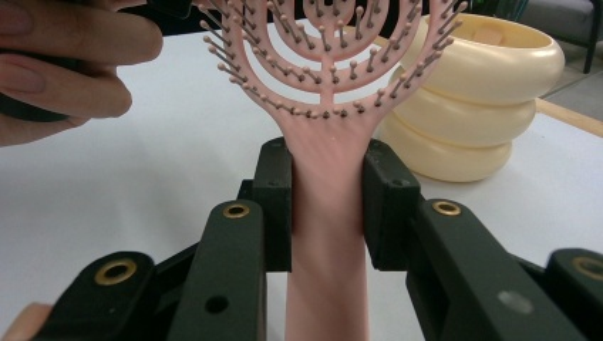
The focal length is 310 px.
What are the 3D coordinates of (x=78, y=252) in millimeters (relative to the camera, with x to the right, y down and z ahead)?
(-123, 45, 170)

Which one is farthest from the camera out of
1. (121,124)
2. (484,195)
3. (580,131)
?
(580,131)

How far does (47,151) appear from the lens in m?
0.234

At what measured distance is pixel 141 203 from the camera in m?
0.200

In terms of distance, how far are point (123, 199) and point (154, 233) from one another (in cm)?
3.9

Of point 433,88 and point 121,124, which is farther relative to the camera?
point 121,124

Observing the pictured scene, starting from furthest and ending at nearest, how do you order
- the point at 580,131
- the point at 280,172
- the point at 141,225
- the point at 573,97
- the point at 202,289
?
the point at 573,97 > the point at 580,131 > the point at 141,225 > the point at 280,172 > the point at 202,289

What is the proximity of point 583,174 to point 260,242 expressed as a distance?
0.313 metres

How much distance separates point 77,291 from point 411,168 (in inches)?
8.61

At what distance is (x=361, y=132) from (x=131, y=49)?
0.101 meters

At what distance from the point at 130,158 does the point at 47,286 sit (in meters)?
0.105

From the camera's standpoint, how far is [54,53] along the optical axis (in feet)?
0.365

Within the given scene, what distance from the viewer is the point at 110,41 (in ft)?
0.391

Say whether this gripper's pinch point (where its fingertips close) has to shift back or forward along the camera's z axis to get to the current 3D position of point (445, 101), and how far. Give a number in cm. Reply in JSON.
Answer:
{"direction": "forward", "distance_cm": 8.4}

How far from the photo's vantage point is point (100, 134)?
255mm

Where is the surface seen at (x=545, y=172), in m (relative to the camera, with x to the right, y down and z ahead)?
(0.203, 0.002, 0.255)

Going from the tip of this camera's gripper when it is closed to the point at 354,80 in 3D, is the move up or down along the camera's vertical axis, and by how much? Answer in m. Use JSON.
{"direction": "up", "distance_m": 0.033}

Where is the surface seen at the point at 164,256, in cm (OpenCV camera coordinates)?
(-7.6, 4.8, 17.1)

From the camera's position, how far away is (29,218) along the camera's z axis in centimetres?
18.6

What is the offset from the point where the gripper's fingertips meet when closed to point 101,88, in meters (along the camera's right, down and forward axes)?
(-0.090, -0.040, 0.013)

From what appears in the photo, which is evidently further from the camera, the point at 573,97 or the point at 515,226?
the point at 573,97

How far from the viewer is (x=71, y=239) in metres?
0.176

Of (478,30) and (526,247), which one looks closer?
(526,247)

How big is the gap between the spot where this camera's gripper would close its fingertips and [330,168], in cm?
2.1

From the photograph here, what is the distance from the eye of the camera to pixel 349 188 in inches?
3.68

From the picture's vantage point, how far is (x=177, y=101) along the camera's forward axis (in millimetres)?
305
